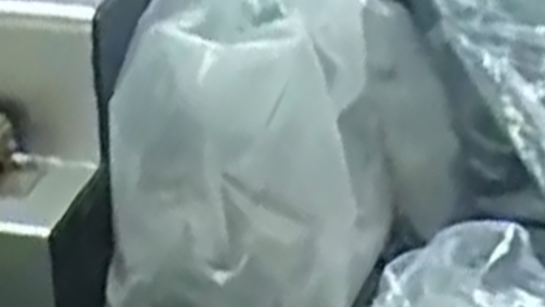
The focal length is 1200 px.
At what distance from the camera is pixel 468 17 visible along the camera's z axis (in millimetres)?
590

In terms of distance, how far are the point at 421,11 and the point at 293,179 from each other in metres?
0.170

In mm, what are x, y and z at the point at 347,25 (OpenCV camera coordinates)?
(36, -60, 568)

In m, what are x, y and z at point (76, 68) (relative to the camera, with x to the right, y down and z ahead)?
(-0.078, -0.034, 0.483)

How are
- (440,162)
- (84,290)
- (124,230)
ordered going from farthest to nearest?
(440,162) → (84,290) → (124,230)

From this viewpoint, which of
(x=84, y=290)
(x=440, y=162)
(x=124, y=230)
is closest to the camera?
(x=124, y=230)

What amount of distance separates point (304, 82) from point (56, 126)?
0.103 m

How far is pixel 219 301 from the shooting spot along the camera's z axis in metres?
0.456

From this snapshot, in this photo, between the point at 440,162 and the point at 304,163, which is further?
the point at 440,162

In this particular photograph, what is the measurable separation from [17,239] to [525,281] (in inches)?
7.53

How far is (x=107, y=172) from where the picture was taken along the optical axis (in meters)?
0.490

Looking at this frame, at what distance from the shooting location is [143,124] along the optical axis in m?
0.471

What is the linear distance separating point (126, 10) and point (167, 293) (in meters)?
0.128

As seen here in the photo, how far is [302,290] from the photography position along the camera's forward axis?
477mm

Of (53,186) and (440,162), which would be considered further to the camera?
(440,162)

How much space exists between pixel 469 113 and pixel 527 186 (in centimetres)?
6.2

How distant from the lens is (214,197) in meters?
0.462

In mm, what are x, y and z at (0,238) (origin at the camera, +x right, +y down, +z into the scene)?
(-103, 32, 461)

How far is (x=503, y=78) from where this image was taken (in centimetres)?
58.4

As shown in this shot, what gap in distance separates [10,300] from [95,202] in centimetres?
5.5

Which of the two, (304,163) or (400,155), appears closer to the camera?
(304,163)

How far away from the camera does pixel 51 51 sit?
486mm

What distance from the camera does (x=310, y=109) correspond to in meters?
0.494
